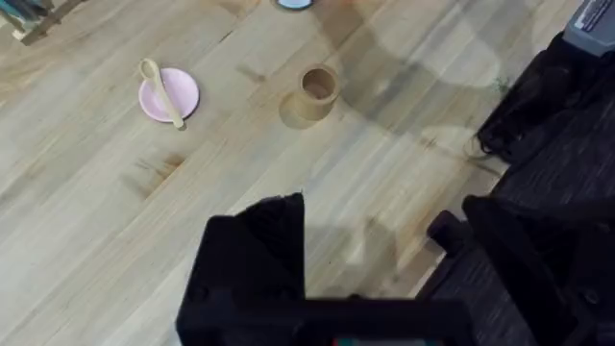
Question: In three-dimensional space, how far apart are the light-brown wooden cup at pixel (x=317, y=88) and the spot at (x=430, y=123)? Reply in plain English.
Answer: The direct distance between the light-brown wooden cup at pixel (x=317, y=88) and the spot at (x=430, y=123) works out to 0.182 metres.

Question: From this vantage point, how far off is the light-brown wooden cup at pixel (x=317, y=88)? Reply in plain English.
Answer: The light-brown wooden cup at pixel (x=317, y=88) has a depth from the camera of 0.497 metres.

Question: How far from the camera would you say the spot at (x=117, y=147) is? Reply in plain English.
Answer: From the lens, the spot at (x=117, y=147) is about 0.471 metres away.

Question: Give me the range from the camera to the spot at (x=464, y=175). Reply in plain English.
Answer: Looking through the camera, the spot at (x=464, y=175) is about 0.519 metres away.

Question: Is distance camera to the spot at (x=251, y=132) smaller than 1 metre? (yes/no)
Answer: Yes

